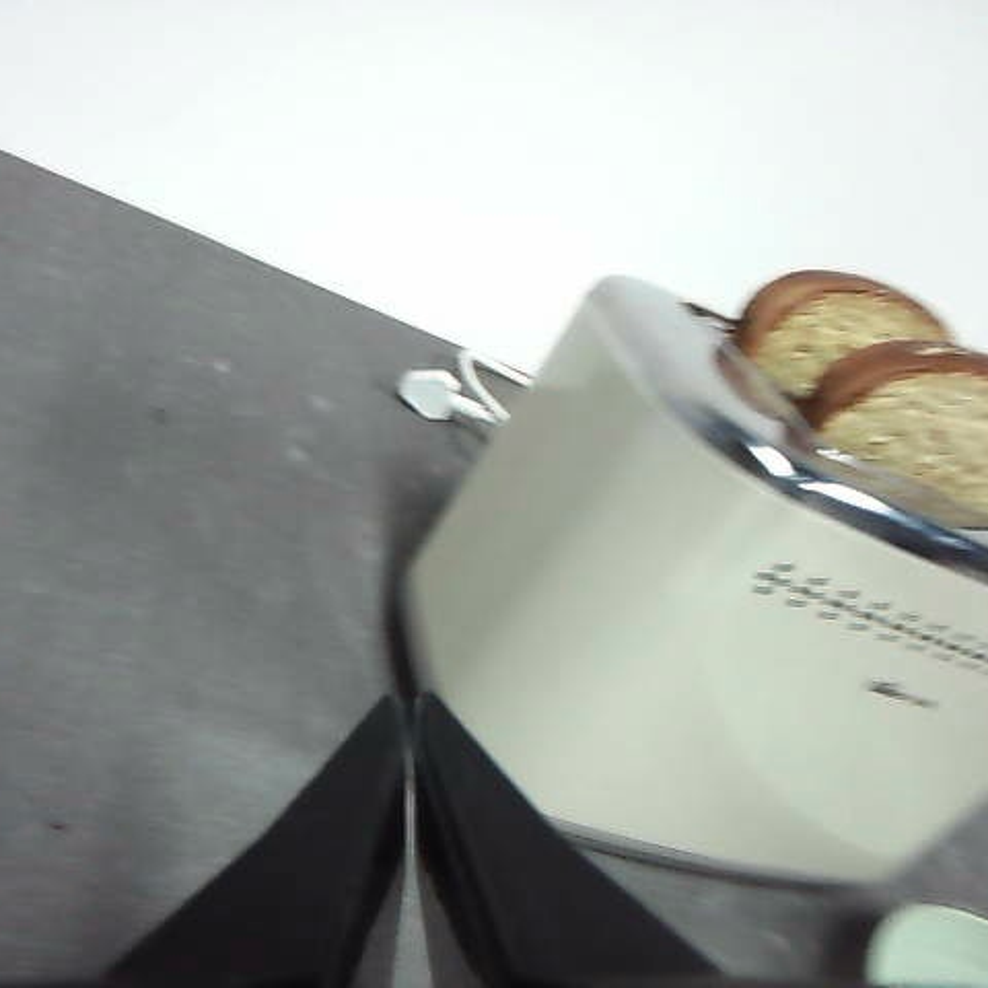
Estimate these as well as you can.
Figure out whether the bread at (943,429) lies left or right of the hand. right
